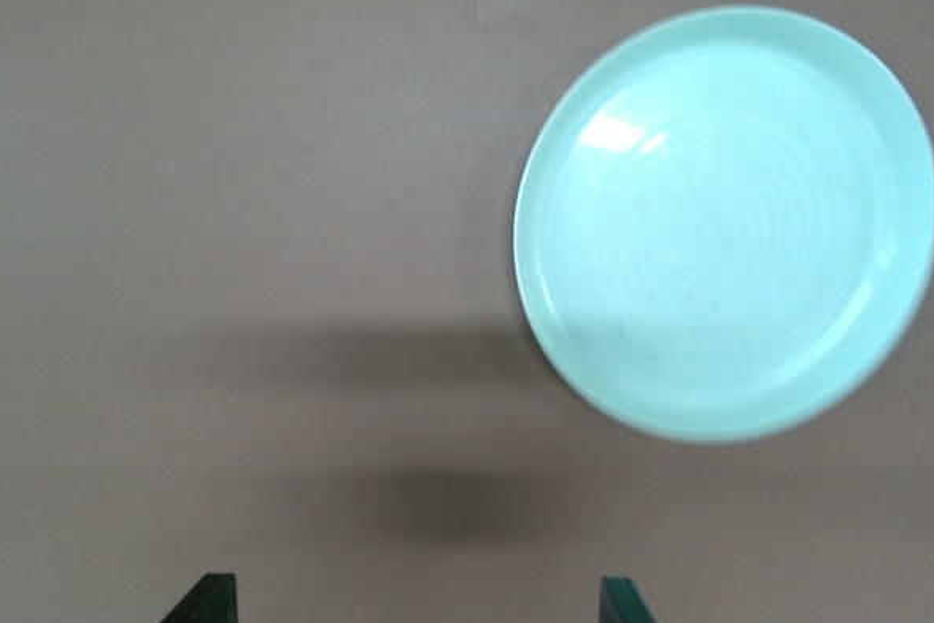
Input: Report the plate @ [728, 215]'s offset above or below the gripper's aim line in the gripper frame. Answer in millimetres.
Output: 116 mm up
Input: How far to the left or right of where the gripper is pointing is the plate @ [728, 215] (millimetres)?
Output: 131 mm to the right
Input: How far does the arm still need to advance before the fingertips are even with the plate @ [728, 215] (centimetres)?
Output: approximately 12.3 cm
